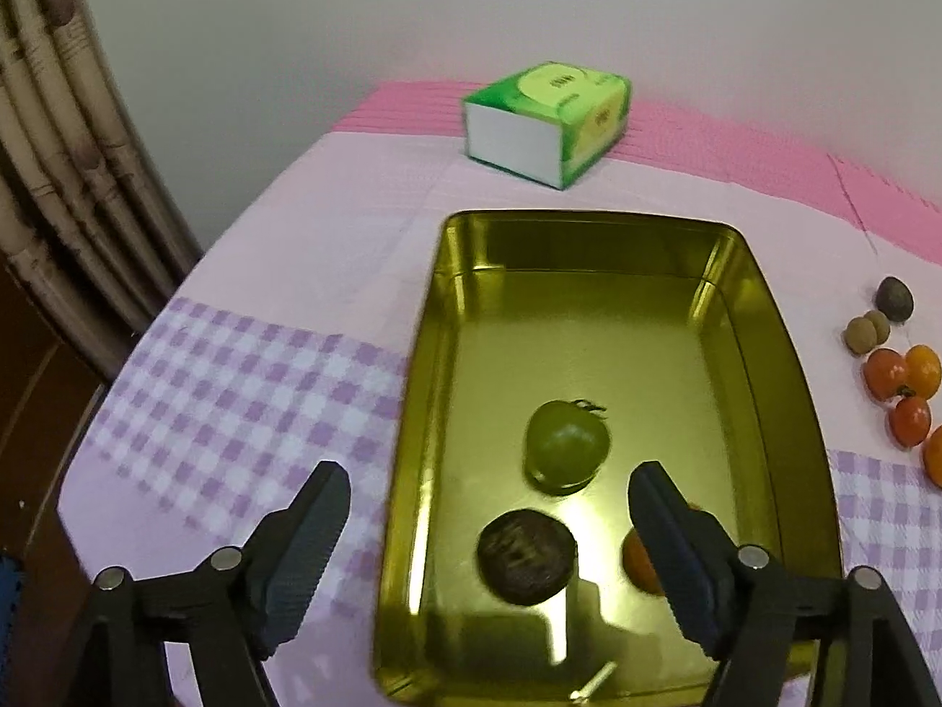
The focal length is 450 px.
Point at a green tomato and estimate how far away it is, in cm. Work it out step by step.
Pixel: (568, 444)
Edge pixels: (524, 442), (608, 455)
Span in the image = √((608 - 524)² + (455 - 442)²) = 85 px
Physical span ≈ 3.6 cm
Distance from the camera = focal length · physical span / span in the image = 450 · 3.6 / 85 = 19.1 cm
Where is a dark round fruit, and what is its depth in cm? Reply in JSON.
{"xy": [528, 557], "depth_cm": 15.4}
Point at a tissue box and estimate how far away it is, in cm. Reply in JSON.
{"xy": [549, 122], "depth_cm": 28.9}
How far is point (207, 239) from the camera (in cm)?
91.6
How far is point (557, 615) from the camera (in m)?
0.161
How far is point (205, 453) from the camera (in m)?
0.212
